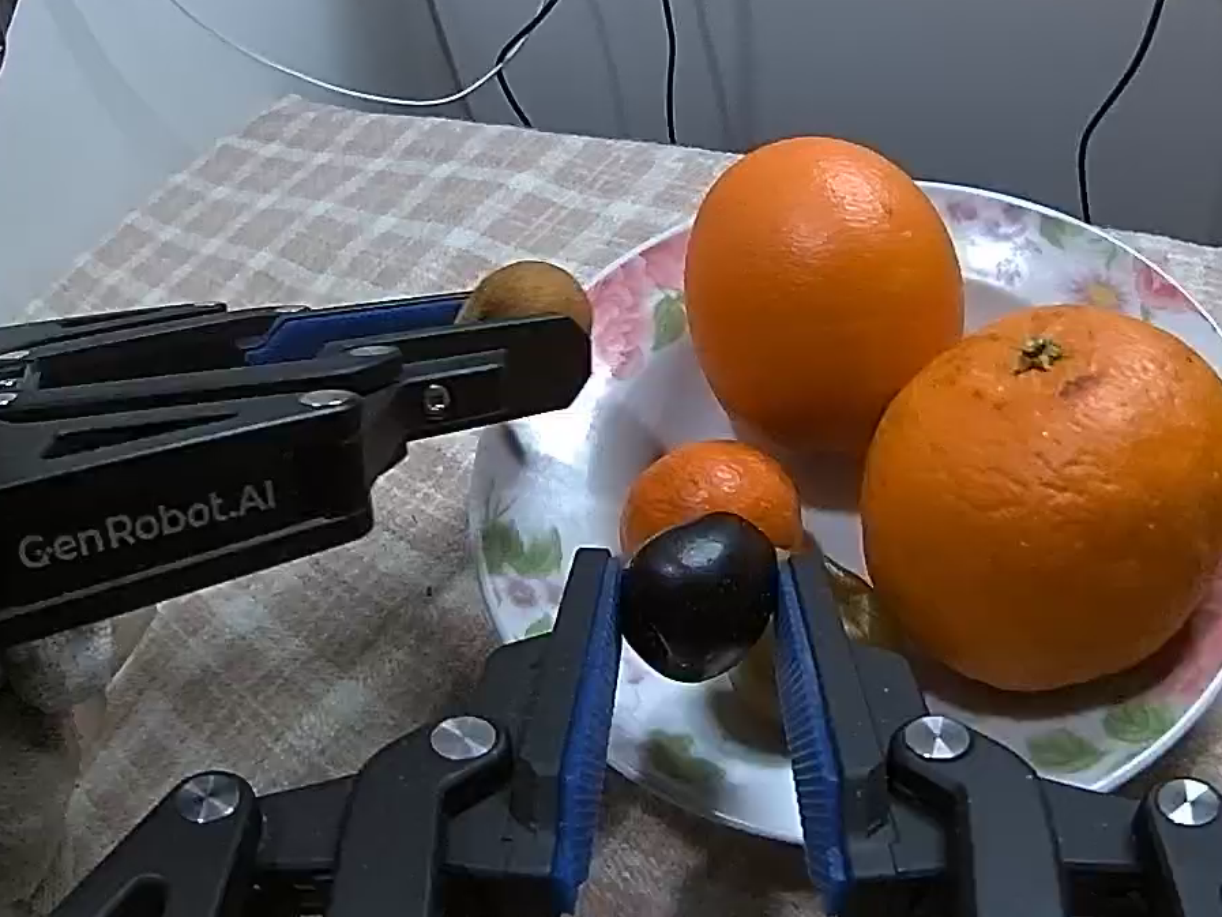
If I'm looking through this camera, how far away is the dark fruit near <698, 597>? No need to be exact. Around 0.11 m
